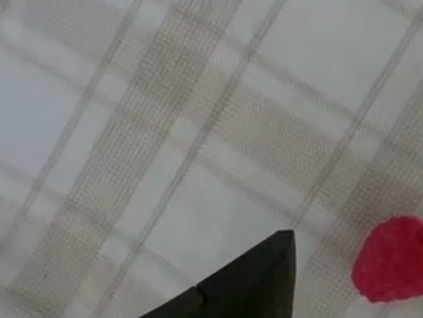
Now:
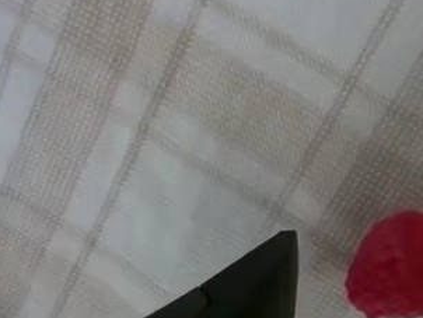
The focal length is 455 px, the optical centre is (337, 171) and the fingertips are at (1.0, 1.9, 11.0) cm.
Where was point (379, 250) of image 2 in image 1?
[379, 245]
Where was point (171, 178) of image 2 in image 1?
[212, 193]
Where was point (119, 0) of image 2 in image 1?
[182, 55]
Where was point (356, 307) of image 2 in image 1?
[360, 293]
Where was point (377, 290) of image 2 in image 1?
[377, 279]
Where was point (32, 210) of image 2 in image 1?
[90, 220]
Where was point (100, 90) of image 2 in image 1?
[159, 122]
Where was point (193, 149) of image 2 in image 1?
[232, 169]
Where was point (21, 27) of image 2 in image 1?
[101, 73]
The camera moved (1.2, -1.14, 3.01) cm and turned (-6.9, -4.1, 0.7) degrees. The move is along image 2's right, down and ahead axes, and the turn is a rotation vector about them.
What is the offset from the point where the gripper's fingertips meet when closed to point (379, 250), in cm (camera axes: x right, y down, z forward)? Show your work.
In image 1: (379, 245)
Lens distortion: small
With the camera's turn undone = (379, 245) rotated by (6.9, 4.1, -0.7) degrees = (412, 189)
Parallax in y = 189 - 250 = -61 px
Pixels from centre = 189 - 171 = 18 px
Depth = (focal length * move down - pixels from centre * move ahead) / parallax = (455 * (-1.14) - 18 * 3.01) / (-61) = (-518.7 - 54.18) / (-61) = -572.88 / (-61) = 9.4 cm
Right of the camera = (x - centre x) * depth / focal length = (379 - 337) * 9.4 / 455 = 0.9 cm
Down from the camera = (y - centre y) * depth / focal length = (250 - 171) * 9.4 / 455 = 1.6 cm
From the fingertips = (right, down, depth) - fingertips = (0.9, 1.6, 9.4) - (1.0, 1.9, 11.0) = (-0.1, -0.3, -1.6) cm
Between the fingers? yes
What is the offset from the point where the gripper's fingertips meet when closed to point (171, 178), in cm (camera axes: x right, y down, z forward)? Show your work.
In image 1: (212, 193)
Lens distortion: small
With the camera's turn undone = (212, 193) rotated by (6.9, 4.1, -0.7) degrees = (246, 140)
Parallax in x = 246 - 171 = 75 px
Pixels from centre = 246 - 337 = -91 px
Depth = (focal length * move right - pixels from centre * move ahead) / parallax = (455 * 1.2 - (-91) * 3.01) / 75 = (546 - (-273.91)) / 75 = 819.91 / 75 = 10.9 cm
Right of the camera = (x - centre x) * depth / focal length = (171 - 337) * 10.9 / 455 = -4.0 cm
Down from the camera = (y - centre y) * depth / focal length = (178 - 171) * 10.9 / 455 = 0.2 cm
From the fingertips = (right, down, depth) - fingertips = (-4.0, 0.2, 10.9) - (1.0, 1.9, 11.0) = (-5.0, -1.7, -0.1) cm
Between the fingers? maybe
